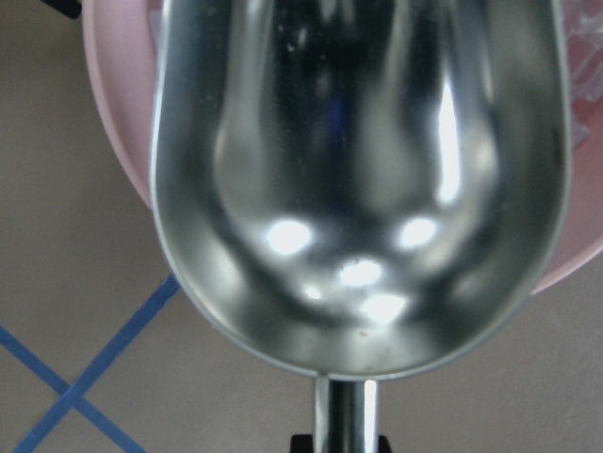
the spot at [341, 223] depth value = 11.9 cm
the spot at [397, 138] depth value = 12.1 cm
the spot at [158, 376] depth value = 26.7 cm
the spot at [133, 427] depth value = 27.4 cm
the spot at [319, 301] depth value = 11.4 cm
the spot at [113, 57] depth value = 15.3 cm
